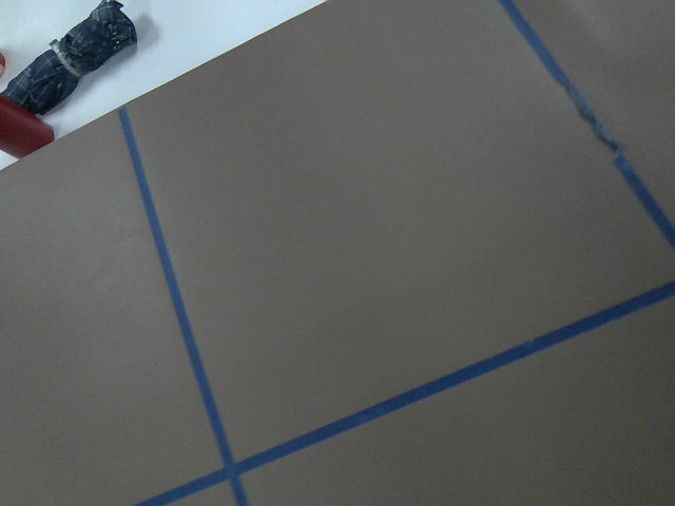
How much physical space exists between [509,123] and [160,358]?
375 mm

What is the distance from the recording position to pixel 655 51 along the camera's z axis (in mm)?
412

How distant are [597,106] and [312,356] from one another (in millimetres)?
319

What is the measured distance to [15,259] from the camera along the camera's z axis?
51.6 centimetres

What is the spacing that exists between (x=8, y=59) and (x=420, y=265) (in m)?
0.696

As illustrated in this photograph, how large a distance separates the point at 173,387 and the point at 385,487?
203 mm

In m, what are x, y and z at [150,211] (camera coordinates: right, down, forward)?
(-0.188, -0.045, 0.491)

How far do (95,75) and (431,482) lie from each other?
0.651 m

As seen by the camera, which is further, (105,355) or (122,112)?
(122,112)

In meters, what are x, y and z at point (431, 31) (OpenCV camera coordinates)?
(0.089, -0.214, 0.467)

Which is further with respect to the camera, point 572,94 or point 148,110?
point 148,110

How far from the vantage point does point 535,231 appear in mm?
398

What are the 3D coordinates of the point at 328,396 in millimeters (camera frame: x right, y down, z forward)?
(-8, 116, 404)

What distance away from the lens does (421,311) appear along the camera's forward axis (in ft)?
1.322

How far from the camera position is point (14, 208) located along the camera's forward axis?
0.534 meters

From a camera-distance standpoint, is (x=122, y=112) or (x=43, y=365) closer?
(x=43, y=365)

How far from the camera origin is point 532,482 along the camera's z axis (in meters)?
0.353

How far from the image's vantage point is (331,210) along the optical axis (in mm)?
445

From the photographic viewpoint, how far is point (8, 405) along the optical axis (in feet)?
1.556

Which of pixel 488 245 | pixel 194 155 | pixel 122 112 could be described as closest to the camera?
pixel 488 245

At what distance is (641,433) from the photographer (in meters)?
0.344

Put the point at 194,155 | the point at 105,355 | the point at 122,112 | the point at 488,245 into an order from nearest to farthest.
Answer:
the point at 488,245, the point at 105,355, the point at 194,155, the point at 122,112

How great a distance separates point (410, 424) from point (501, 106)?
281 mm
